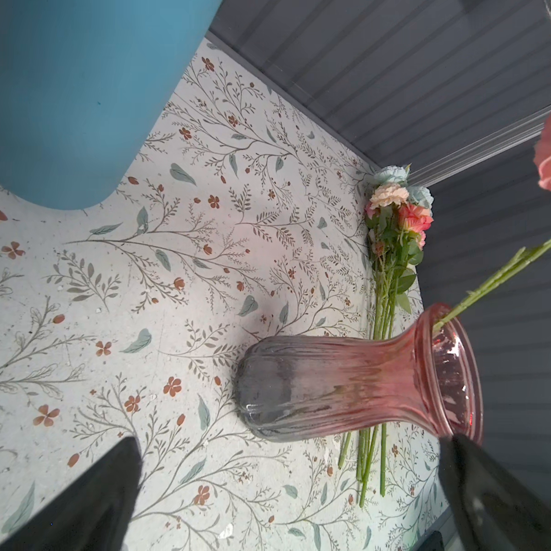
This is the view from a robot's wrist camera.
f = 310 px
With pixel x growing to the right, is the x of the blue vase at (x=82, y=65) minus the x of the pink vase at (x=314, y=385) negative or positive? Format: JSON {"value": "negative"}
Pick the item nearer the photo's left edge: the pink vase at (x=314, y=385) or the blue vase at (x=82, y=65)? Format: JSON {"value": "the blue vase"}
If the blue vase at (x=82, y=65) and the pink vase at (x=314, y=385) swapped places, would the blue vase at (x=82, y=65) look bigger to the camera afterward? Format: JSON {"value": "no"}
